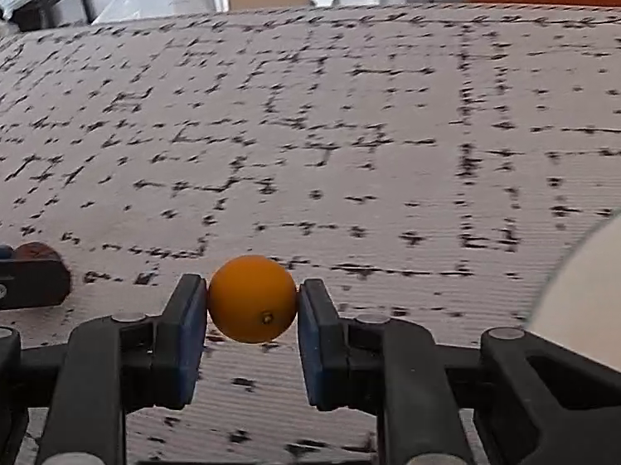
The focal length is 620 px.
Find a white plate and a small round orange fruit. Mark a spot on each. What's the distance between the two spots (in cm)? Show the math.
White plate: at (613, 251), depth ≈ 17.3 cm
Small round orange fruit: at (252, 298), depth ≈ 12.4 cm
Difference in the image plane ≈ 11.5 cm
Depth difference = 17.3 − 12.4 = 4.9 cm
Distance = √(difference in the image plane² + depth difference²) = √(11.5² + 4.9²) = 12.5 cm
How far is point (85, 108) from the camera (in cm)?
39.9
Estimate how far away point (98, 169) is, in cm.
32.4
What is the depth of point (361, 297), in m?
0.225
